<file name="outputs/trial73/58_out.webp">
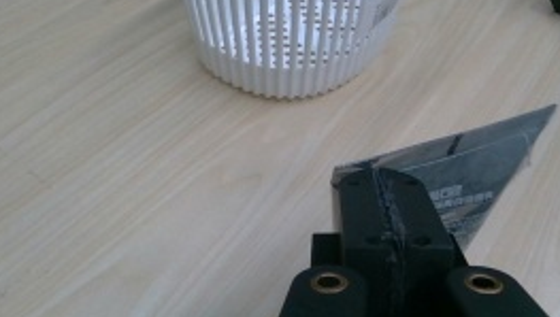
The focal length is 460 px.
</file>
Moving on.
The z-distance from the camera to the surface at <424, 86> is 31.5 cm.
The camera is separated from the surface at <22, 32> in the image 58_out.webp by 33.8 cm.
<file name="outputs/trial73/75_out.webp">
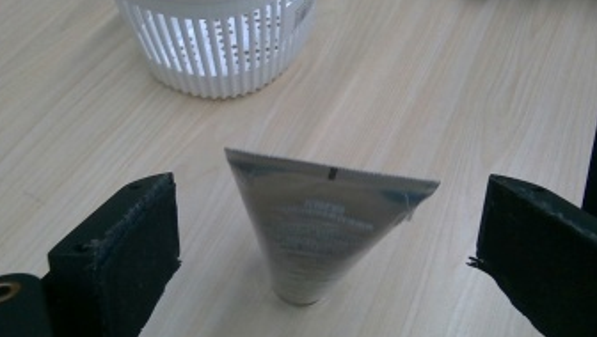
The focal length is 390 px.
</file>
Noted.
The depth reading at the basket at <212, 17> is 21.5 cm.
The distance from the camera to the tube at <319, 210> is 12.6 cm.
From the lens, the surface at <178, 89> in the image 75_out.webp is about 29.0 cm away.
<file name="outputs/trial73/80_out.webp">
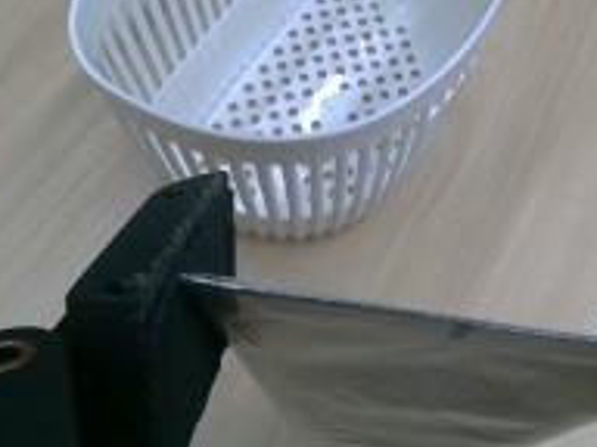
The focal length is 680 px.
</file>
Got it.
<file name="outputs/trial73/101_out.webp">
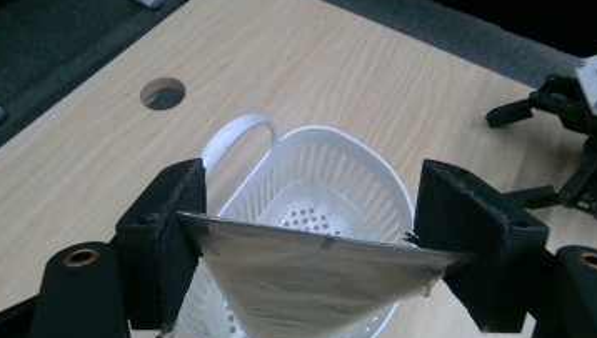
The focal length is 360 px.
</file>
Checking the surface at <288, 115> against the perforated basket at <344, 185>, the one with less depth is the perforated basket at <344, 185>.
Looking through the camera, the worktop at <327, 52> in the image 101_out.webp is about 44.5 cm away.
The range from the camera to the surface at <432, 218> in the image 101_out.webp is 9.8 cm.
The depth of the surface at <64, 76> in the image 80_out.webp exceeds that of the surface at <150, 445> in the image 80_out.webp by 24.1 cm.
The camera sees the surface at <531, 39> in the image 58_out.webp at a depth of 34.8 cm.
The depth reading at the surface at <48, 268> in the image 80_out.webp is 28.3 cm.
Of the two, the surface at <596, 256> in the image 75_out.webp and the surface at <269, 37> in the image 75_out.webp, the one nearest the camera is the surface at <596, 256> in the image 75_out.webp.
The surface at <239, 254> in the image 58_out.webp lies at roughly 24.2 cm from the camera.
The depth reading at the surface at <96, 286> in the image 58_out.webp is 23.3 cm.
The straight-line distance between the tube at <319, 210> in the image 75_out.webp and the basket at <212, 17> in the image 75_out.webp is 14.3 cm.
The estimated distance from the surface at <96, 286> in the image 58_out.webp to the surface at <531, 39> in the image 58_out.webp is 34.7 cm.
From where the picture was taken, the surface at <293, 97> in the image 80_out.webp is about 30.6 cm away.
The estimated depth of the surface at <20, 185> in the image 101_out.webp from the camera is 32.3 cm.
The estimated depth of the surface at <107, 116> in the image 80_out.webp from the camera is 30.8 cm.
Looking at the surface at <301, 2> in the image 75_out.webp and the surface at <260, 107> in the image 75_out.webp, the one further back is the surface at <260, 107> in the image 75_out.webp.
